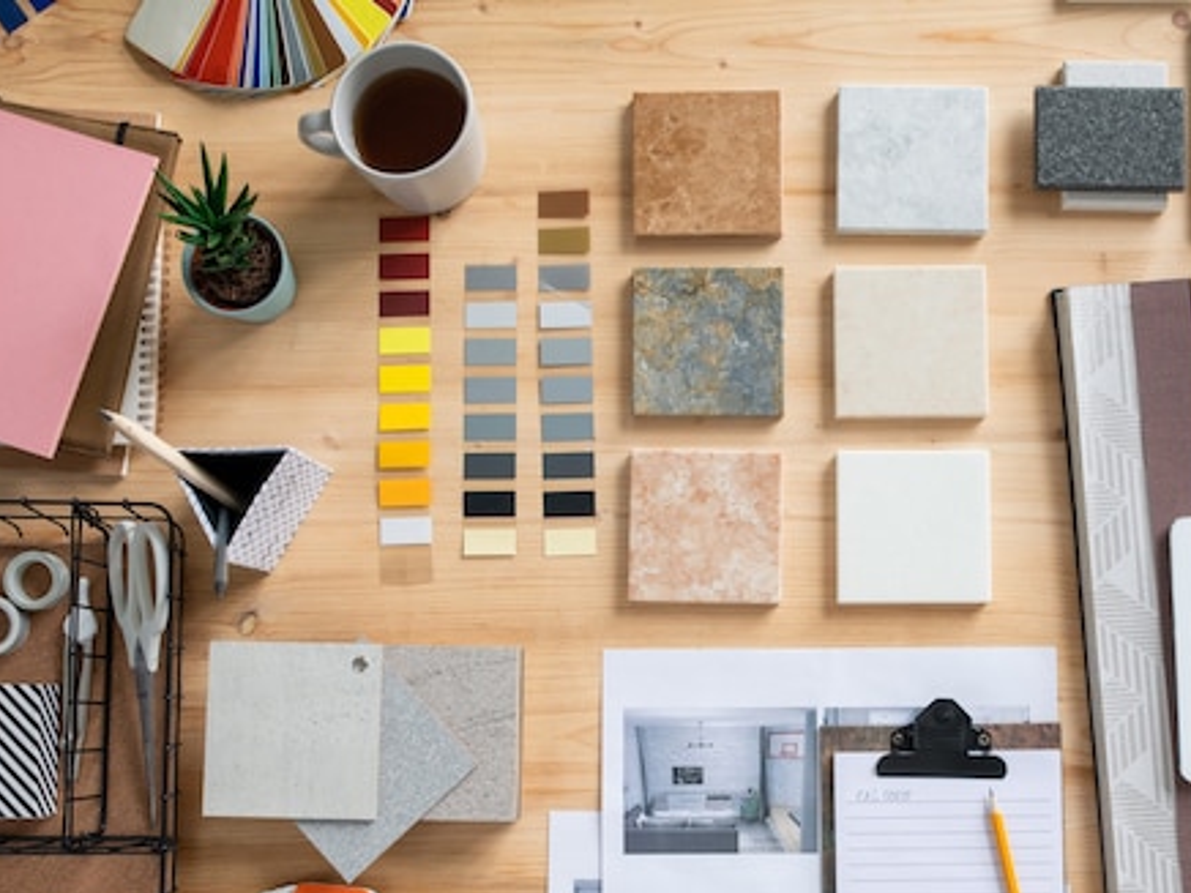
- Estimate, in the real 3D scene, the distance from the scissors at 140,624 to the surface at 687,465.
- 0.363m
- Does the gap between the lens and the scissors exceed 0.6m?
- Yes
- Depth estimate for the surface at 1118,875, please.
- 1.016m
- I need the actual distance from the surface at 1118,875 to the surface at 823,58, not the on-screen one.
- 0.570m
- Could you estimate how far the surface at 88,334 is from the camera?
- 1.020m
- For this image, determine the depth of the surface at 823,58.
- 1.060m
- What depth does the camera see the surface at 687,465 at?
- 1.035m
